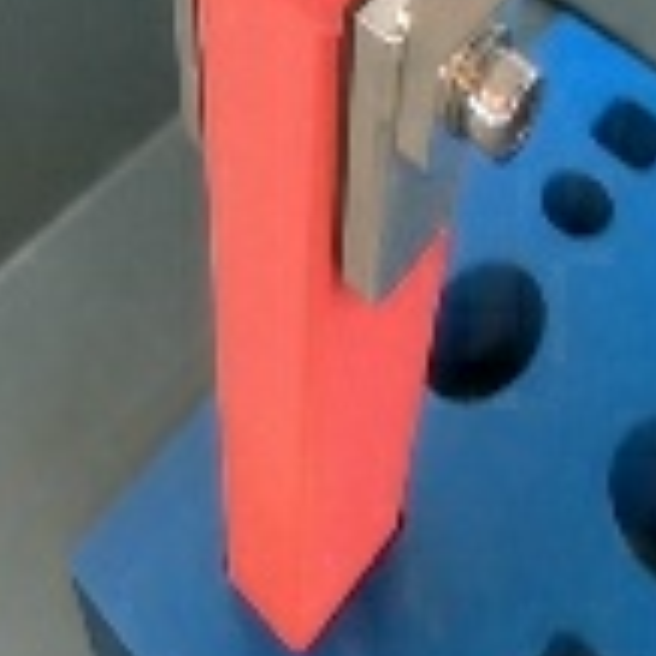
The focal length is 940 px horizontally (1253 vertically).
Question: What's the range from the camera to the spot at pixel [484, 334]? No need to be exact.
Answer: Roughly 31 centimeters from the viewpoint.

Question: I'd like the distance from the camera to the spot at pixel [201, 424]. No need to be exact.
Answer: 26 centimeters from the camera.

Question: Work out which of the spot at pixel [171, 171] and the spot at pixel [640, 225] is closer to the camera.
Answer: That's the spot at pixel [640, 225].

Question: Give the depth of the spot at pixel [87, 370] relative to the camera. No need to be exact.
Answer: I'd estimate 33 centimeters.

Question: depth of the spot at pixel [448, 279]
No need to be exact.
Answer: Looks like 29 centimeters.

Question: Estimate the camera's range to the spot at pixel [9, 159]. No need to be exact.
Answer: The spot at pixel [9, 159] sits about 34 centimeters away.

